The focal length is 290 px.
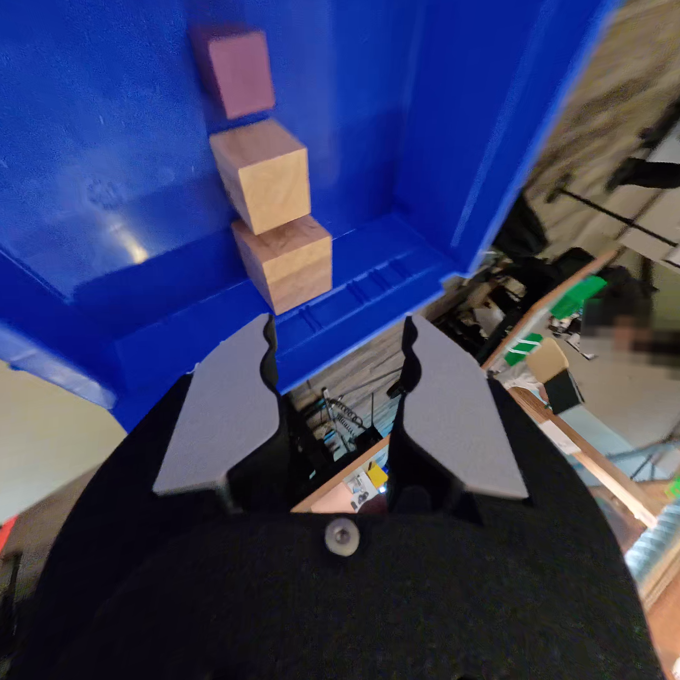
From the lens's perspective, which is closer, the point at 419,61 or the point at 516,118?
the point at 516,118

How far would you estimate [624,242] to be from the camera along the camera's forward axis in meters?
4.82

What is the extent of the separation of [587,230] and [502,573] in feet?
17.45

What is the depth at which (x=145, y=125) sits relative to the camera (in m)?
0.14

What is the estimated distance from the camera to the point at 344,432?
334.6cm

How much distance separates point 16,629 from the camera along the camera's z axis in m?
1.63

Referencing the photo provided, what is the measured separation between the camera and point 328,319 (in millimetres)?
227

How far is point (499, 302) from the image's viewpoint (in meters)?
2.51

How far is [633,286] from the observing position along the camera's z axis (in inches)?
79.26

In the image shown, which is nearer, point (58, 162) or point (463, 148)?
point (58, 162)

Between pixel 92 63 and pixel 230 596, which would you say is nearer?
pixel 230 596

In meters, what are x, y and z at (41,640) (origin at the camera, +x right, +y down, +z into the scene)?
(-0.043, 0.043, 0.041)

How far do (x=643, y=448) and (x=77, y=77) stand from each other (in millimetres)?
7118

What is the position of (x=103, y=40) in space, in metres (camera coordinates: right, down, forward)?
(-0.095, -0.120, 0.114)

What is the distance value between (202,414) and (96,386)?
0.472ft

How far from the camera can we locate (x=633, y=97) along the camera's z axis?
6.557 feet

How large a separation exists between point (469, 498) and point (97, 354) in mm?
218

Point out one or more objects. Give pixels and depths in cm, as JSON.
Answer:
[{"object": "pale wooden cube", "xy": [268, 180], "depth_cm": 15.1}, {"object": "purple cube", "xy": [239, 73], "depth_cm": 12.5}, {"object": "blue bin", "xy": [110, 147], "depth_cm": 13.7}]
